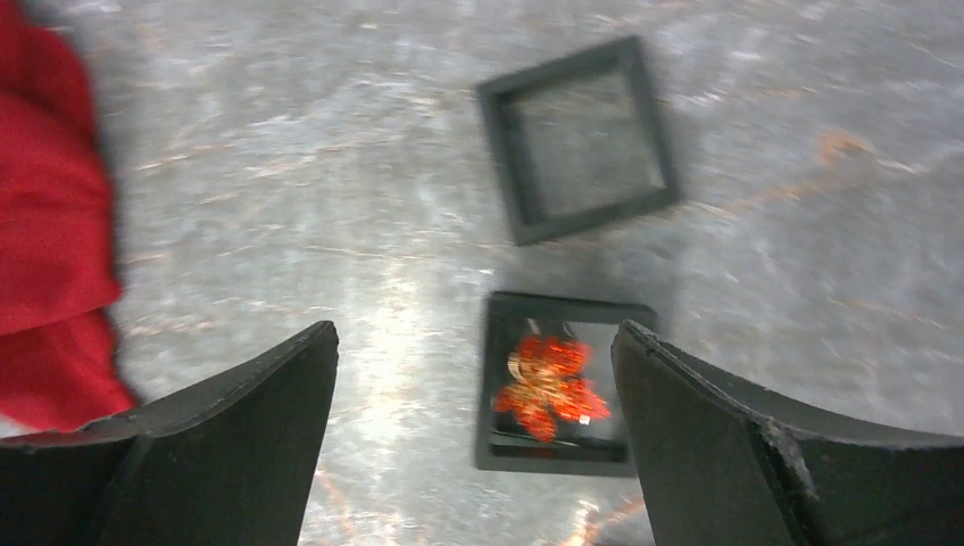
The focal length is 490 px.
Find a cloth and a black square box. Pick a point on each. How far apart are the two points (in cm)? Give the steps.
Cloth: at (61, 387), depth: about 25.7 cm
Black square box: at (550, 324), depth: about 20.1 cm
Gap in the image plane: about 25.2 cm
Depth gap = 25.7 - 20.1 = 5.6 cm
Distance = sqrt(gap in the image plane^2 + depth gap^2) = sqrt(25.2^2 + 5.6^2) = 25.8 cm
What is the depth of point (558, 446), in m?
0.207
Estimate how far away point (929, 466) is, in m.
0.046
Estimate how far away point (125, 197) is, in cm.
26.2
